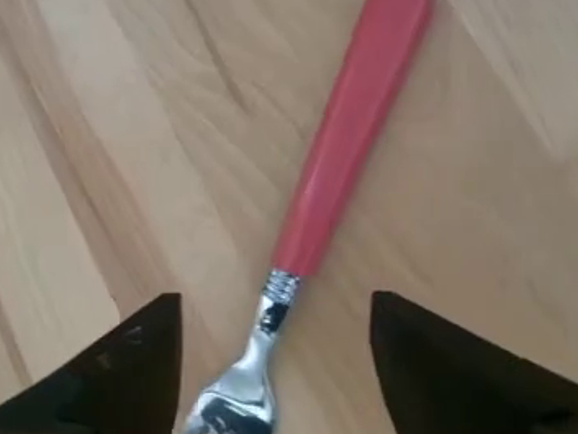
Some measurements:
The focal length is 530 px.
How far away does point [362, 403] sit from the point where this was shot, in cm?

16.7 cm

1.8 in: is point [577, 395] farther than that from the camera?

Yes

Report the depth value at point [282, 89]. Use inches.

7.1 in

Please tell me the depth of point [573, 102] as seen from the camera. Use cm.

16.7 cm

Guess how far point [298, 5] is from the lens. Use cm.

18.1 cm

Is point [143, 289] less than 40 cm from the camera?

Yes

